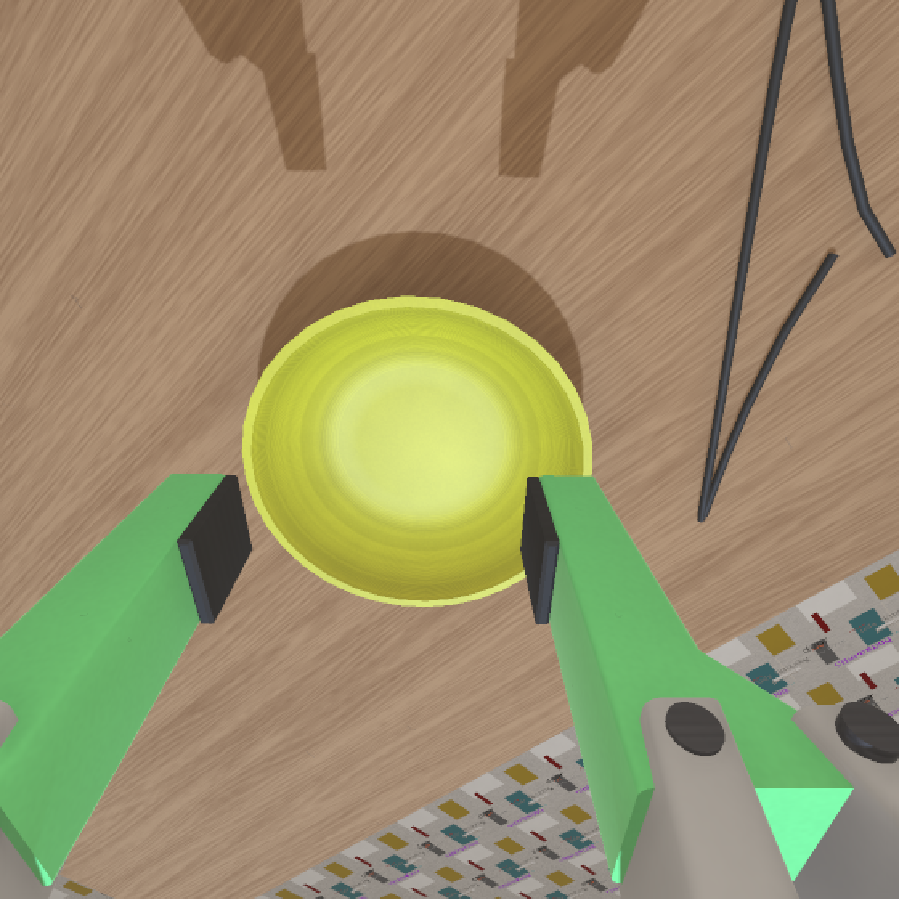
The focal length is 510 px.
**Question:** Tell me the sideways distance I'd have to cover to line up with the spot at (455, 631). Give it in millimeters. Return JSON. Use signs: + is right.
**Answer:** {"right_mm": 15}

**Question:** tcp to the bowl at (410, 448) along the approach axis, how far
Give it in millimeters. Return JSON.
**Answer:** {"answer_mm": 97}

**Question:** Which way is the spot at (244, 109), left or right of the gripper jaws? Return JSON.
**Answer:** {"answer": "left"}

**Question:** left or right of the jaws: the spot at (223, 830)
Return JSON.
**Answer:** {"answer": "left"}

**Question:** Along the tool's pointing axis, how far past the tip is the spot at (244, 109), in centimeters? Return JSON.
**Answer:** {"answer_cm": 10.5}

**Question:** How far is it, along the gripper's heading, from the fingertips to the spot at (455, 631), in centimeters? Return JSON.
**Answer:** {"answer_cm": 9.8}

